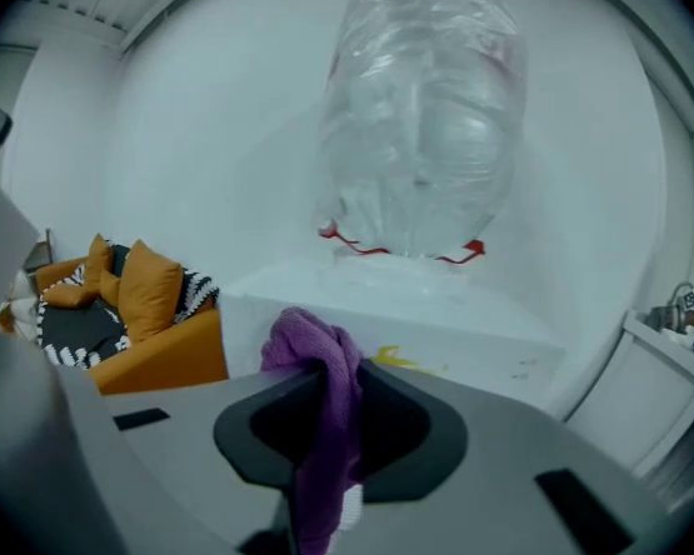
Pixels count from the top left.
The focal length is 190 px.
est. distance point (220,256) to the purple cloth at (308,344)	635 mm
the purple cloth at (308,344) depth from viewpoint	100 mm
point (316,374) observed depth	93 mm
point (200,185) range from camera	531 mm
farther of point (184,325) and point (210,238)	point (210,238)
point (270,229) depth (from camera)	504 mm
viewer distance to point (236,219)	525 mm
